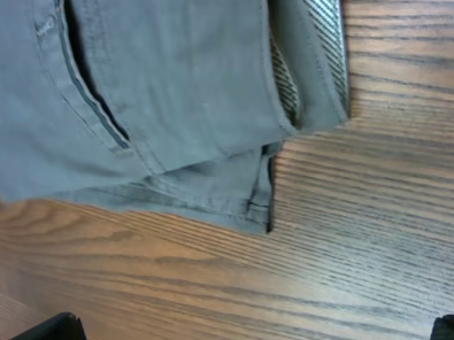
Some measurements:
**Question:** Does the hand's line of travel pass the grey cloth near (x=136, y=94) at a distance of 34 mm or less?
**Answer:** no

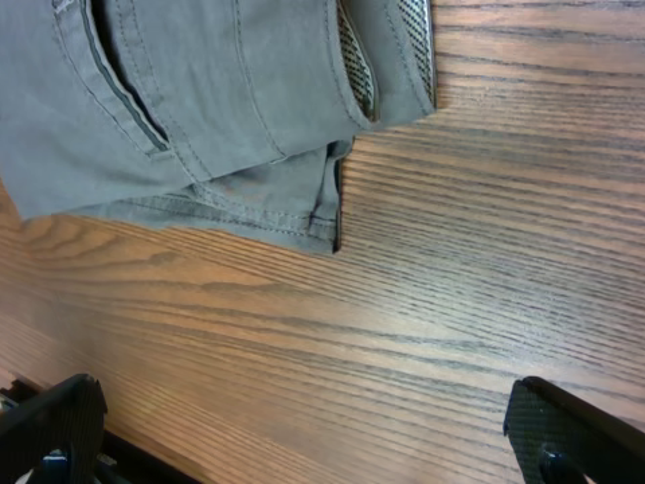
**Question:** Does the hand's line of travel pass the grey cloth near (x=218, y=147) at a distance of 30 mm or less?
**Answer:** no

